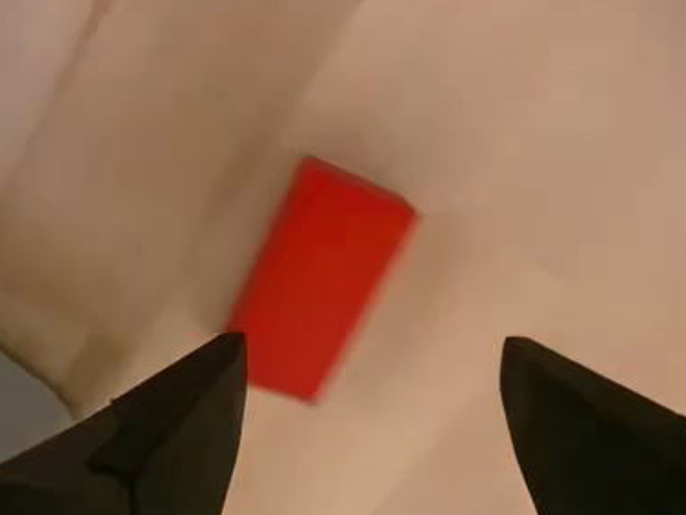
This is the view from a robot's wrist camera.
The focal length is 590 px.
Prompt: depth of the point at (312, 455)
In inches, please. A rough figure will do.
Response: 7 inches

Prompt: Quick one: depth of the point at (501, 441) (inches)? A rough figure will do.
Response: 8 inches

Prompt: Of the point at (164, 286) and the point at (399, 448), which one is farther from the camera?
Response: the point at (399, 448)

